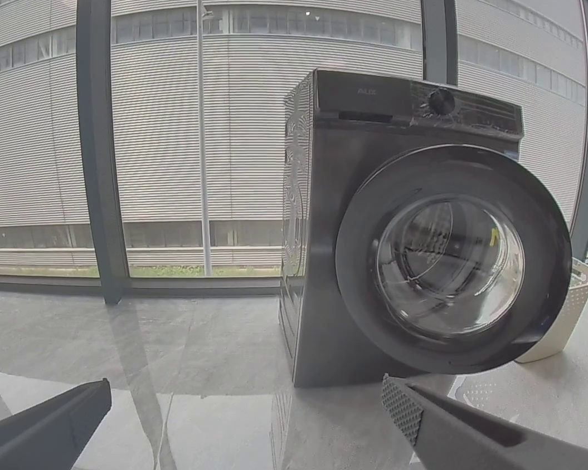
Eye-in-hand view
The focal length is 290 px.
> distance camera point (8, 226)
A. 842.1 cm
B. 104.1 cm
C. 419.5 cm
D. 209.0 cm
B.
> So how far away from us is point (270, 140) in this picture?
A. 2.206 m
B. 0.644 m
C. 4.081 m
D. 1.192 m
D.
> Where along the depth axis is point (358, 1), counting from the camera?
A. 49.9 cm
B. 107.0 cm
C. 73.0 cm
B.
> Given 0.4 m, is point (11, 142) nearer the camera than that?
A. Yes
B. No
B.
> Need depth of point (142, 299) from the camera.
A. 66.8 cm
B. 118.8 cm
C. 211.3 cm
B.
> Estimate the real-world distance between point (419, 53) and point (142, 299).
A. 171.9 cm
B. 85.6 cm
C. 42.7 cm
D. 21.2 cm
A.
